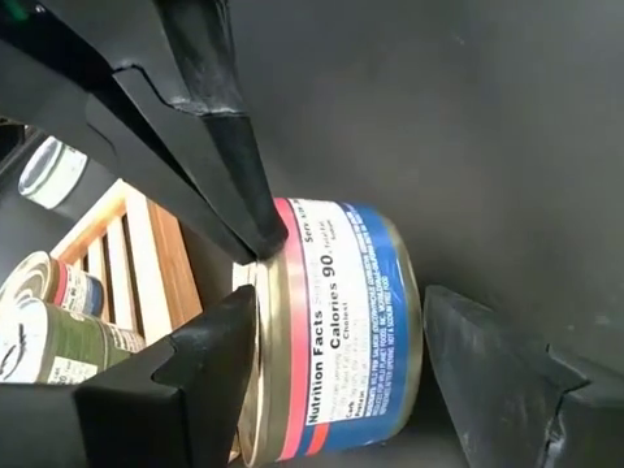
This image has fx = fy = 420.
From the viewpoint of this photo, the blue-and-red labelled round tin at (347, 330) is 10.1 cm away.
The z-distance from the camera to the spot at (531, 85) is 18.5 cm.
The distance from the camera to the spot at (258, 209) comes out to 9.2 cm.
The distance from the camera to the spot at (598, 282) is 13.8 cm.
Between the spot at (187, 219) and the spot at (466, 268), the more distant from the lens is the spot at (466, 268).
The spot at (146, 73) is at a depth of 8.1 cm.
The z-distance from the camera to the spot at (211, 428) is 7.6 cm.
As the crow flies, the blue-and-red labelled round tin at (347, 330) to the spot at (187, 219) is 4.6 cm.
